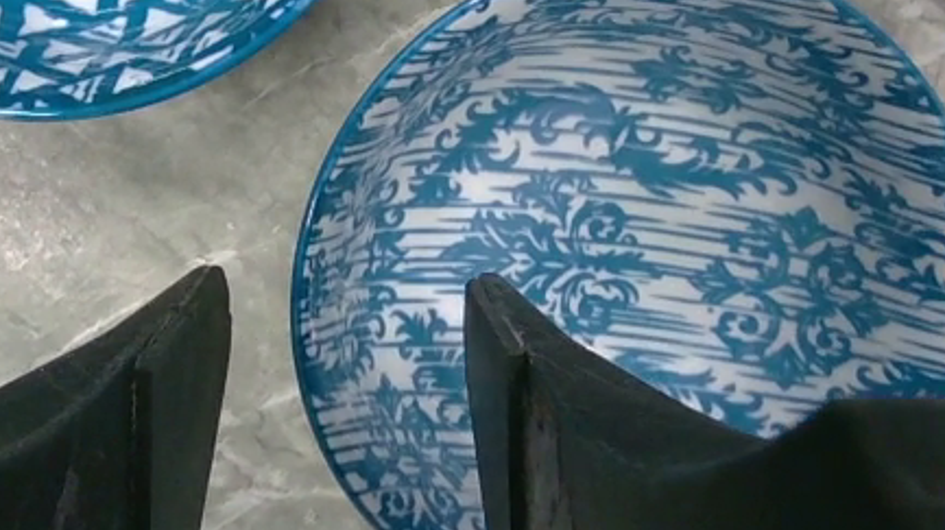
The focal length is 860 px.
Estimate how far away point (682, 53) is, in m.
0.16
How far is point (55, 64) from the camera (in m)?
0.14
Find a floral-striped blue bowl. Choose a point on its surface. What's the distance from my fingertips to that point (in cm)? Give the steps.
Where the fingertips would meet: at (360, 280), depth ~ 14.9 cm
Floral-striped blue bowl: at (647, 234), depth ~ 18.6 cm
Forward = object depth - fingertip depth = 18.6 - 14.9 = 3.7 cm
Right of the fingertips ~ 6.1 cm
Down from the fingertips ~ -0.6 cm
Total distance = sqrt(forward**2 + right**2 + down**2) = sqrt(3.7**2 + 6.1**2 + (-0.6)**2) = 7.2 cm
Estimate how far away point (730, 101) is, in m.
0.17
